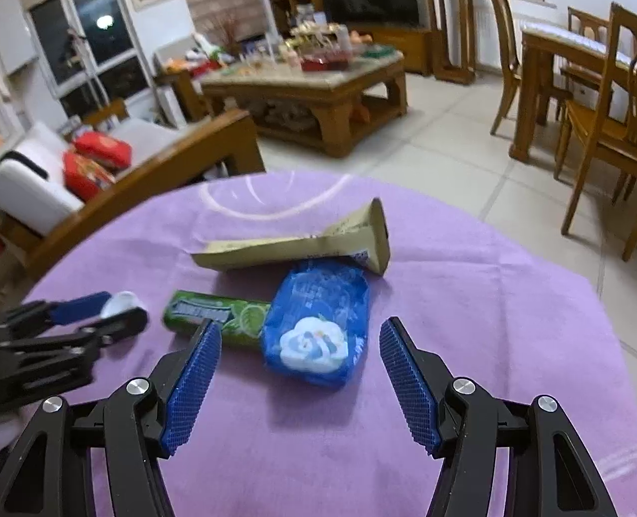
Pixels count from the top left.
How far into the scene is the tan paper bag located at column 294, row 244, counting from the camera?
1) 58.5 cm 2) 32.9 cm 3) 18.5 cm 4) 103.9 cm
3)

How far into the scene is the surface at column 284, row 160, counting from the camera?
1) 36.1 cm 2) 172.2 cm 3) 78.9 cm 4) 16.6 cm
2)

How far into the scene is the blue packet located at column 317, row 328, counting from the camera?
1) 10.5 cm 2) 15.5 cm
2)

